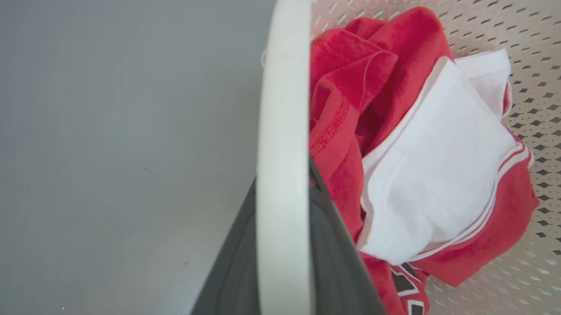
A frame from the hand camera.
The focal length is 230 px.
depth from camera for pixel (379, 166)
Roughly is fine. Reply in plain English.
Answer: Roughly 135mm from the viewpoint.
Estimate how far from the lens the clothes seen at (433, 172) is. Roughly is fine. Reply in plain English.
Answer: Maybe 150mm.
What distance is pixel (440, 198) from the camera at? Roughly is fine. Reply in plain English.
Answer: The camera is 154mm from pixel (440, 198).
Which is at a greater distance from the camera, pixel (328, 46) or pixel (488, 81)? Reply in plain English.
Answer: Farther: pixel (488, 81)
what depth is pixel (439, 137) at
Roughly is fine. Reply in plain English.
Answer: Depth: 145mm.
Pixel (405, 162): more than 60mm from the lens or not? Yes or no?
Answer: Yes
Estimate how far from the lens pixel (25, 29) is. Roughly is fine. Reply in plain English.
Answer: Its depth is about 192mm.
